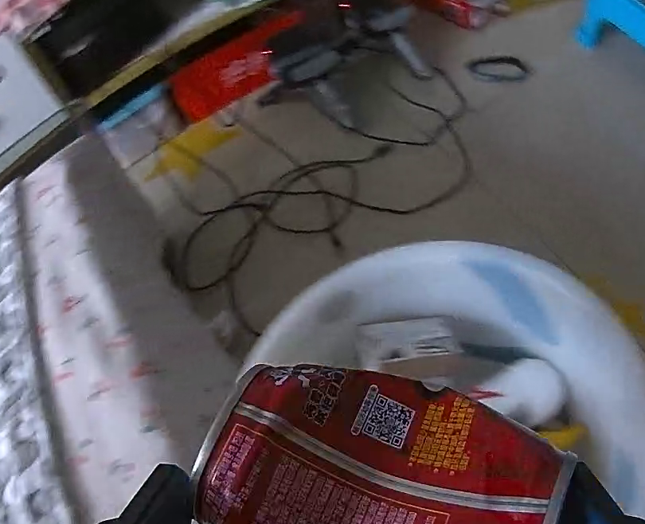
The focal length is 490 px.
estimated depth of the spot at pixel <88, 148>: 44.2 centimetres
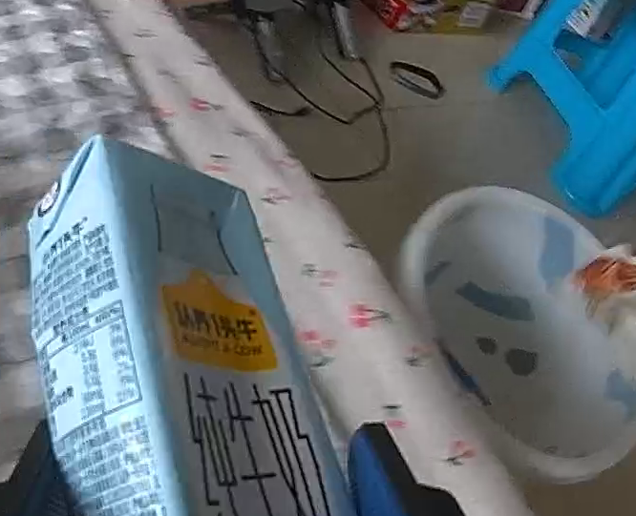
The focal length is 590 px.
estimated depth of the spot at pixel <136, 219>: 11.1 centimetres
